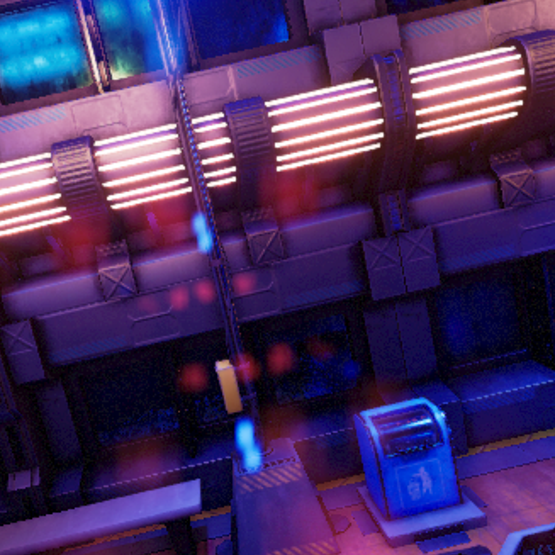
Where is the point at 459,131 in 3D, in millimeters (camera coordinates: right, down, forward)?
(1983, -1591, 6492)

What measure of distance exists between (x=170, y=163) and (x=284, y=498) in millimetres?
3684

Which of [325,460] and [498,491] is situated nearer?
[498,491]

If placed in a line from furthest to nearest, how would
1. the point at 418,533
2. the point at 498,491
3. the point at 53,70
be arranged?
the point at 53,70 > the point at 498,491 > the point at 418,533

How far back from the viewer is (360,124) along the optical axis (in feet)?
19.6

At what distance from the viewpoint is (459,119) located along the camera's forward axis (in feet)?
20.5

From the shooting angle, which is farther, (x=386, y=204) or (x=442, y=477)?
(x=386, y=204)

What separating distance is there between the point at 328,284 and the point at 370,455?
2155 mm

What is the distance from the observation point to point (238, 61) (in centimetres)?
659

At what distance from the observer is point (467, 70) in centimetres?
613

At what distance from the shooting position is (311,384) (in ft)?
25.3

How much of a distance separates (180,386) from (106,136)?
3.31 meters

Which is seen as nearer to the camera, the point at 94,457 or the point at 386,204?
the point at 386,204

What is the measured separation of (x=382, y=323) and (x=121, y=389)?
3.71 m

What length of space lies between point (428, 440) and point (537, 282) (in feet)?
10.5

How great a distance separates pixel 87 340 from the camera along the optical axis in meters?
6.51

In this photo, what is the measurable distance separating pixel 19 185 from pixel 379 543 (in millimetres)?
5271

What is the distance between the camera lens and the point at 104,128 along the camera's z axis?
252 inches

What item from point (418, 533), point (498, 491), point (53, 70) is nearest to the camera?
point (418, 533)

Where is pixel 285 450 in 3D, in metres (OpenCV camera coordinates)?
(0.07, 1.90, 5.80)

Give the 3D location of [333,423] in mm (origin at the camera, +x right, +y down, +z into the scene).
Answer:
(717, 1977, 7222)

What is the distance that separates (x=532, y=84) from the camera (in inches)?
242

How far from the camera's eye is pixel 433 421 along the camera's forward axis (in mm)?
5874
